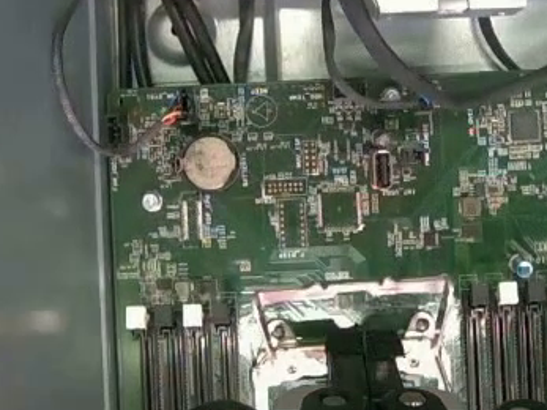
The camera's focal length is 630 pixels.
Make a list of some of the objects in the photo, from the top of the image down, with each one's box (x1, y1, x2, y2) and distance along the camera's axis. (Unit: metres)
- black cable: [478, 17, 520, 71]; 0.252 m
- black memory slot: [495, 306, 527, 401]; 0.241 m
- black memory slot: [211, 326, 238, 401]; 0.241 m

